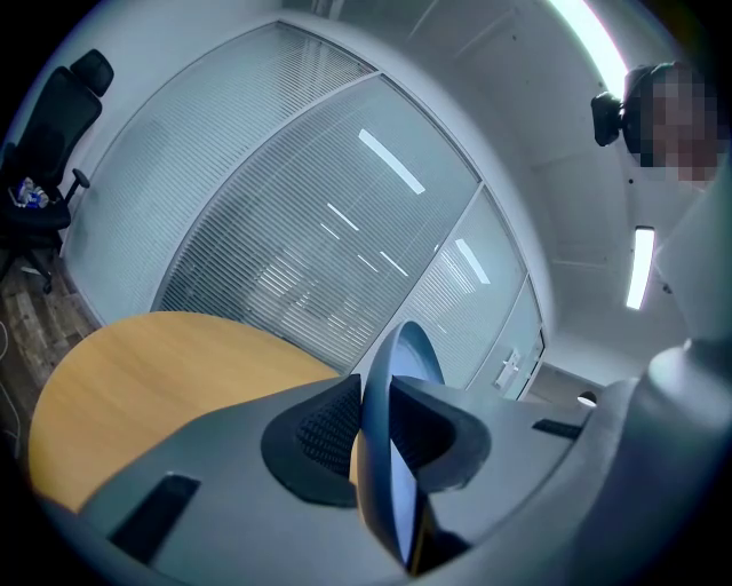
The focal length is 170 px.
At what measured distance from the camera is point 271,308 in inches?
28.62

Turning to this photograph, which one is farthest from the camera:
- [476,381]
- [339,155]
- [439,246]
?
[476,381]

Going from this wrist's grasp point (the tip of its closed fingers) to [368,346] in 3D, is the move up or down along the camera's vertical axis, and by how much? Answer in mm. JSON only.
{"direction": "down", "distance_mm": 251}

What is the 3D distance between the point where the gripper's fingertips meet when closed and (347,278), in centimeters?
73.4

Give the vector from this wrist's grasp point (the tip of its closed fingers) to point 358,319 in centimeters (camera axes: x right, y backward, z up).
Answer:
(-5.7, -76.5, -9.8)

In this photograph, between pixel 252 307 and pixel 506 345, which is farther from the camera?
pixel 506 345

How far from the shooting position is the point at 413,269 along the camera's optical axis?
938 mm

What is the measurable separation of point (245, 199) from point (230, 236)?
0.174m

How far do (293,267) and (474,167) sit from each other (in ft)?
4.441

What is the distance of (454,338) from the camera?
1.112m

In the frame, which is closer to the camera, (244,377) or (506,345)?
(244,377)

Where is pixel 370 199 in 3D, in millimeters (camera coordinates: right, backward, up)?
(9, -804, 454)

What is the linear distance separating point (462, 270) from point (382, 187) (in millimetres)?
721

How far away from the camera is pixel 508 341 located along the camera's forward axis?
1.416 meters

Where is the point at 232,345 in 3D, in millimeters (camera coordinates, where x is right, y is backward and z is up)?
(-416, -438, -168)

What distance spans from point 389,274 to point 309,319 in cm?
46.4

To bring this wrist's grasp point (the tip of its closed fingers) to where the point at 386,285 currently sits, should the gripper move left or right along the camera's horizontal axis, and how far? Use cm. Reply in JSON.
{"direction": "right", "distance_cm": 8.5}

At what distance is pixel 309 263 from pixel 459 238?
0.911 meters

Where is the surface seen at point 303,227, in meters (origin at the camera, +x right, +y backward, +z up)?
(-0.291, -0.727, 0.286)

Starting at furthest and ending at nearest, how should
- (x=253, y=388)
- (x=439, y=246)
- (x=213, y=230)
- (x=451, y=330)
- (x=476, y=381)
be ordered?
(x=476, y=381) → (x=451, y=330) → (x=439, y=246) → (x=213, y=230) → (x=253, y=388)

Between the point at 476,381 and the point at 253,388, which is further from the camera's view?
the point at 476,381

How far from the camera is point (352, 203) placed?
2.561 feet

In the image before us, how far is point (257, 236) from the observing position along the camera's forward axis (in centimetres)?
66.4

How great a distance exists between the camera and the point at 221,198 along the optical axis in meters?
0.571

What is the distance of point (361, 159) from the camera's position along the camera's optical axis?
2.472ft

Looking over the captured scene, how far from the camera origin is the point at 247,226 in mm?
640

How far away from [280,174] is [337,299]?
0.646m
